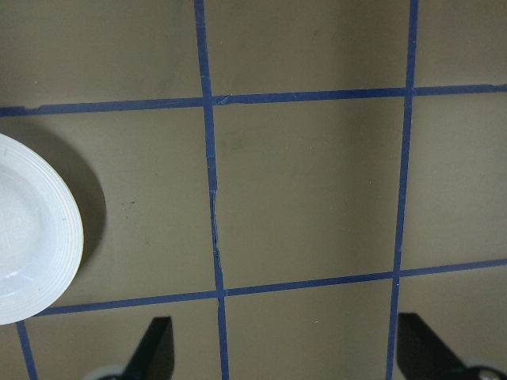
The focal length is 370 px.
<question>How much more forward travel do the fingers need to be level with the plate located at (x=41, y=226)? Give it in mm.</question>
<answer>244 mm</answer>
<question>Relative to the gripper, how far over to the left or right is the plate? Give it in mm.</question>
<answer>left by 248 mm</answer>
